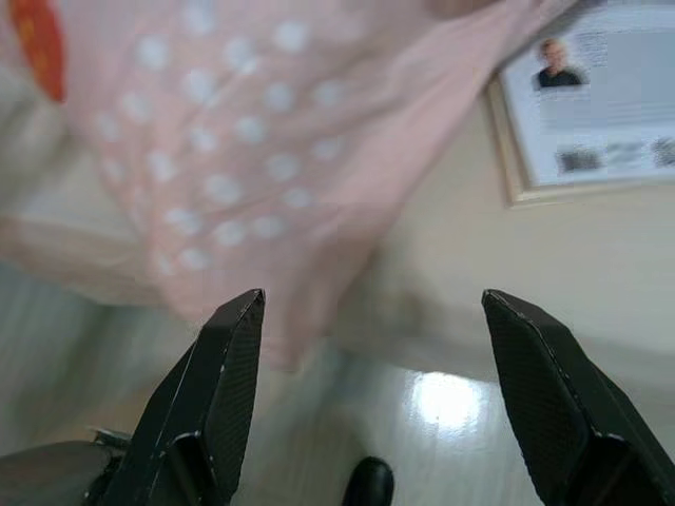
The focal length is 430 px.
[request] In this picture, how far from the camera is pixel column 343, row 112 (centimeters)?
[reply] 23.0 cm
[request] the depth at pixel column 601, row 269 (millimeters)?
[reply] 272 mm
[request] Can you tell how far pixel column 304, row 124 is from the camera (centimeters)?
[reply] 22.4 cm
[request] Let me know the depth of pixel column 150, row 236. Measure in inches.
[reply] 9.3 in
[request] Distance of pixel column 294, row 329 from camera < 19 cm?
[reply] no
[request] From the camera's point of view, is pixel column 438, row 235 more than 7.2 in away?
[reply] yes
